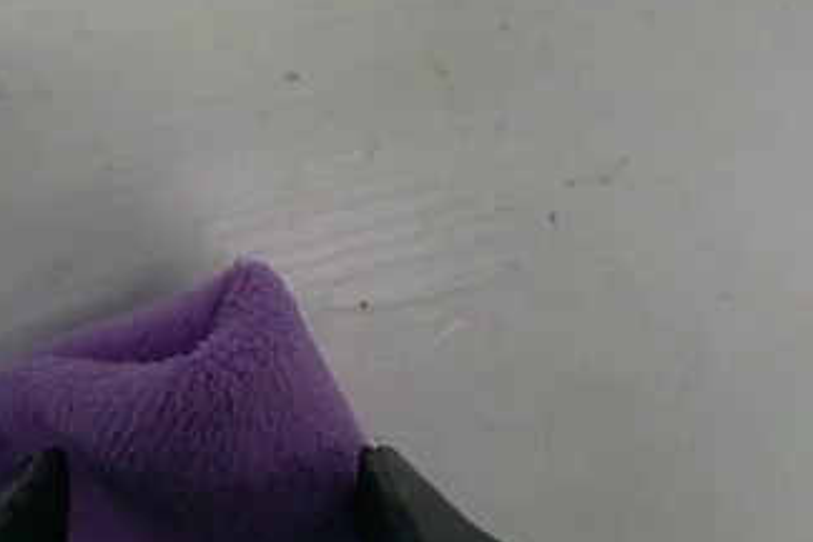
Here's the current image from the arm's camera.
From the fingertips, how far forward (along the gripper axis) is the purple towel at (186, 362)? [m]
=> 0.014 meters or so.
